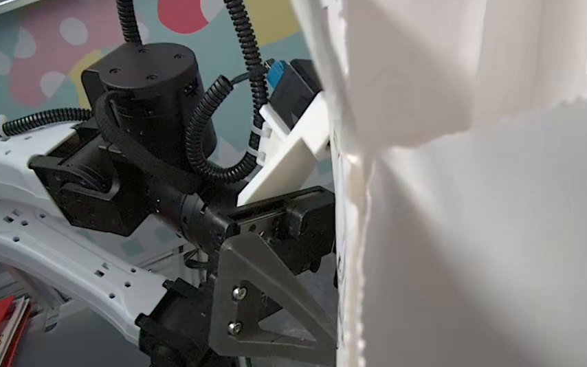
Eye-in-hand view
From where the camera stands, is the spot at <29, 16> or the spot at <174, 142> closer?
The spot at <174, 142>.
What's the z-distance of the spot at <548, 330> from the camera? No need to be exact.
0.09 metres.
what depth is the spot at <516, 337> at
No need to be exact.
0.09 metres.
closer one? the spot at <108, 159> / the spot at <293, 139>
The spot at <293, 139>.
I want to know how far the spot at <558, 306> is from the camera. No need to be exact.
0.08 metres.
